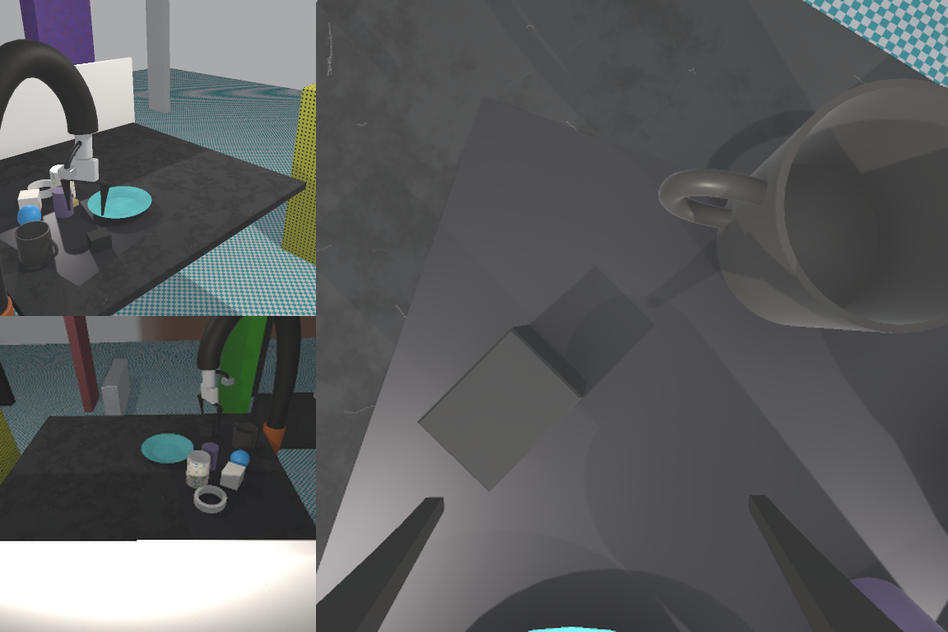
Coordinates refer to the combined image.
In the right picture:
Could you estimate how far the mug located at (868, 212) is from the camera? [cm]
22.6 cm.
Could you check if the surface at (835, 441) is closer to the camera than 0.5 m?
Yes.
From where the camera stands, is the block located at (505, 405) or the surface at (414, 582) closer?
The block located at (505, 405).
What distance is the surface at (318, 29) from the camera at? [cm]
21.3 cm.
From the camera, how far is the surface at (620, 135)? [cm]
22.3 cm.
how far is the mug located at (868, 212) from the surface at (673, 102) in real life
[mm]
116 mm.
